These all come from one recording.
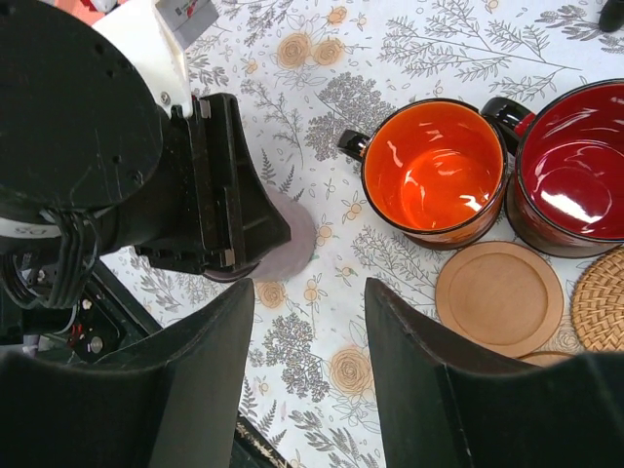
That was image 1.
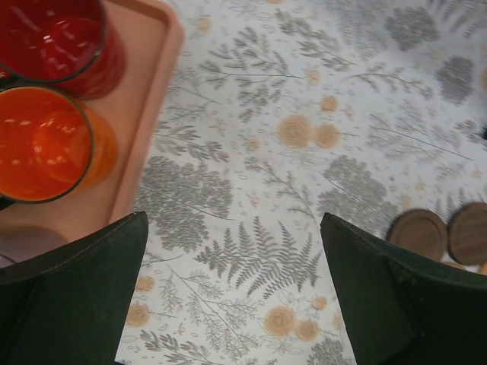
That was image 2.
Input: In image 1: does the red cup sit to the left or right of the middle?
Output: right
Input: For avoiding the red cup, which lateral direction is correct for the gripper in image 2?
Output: right
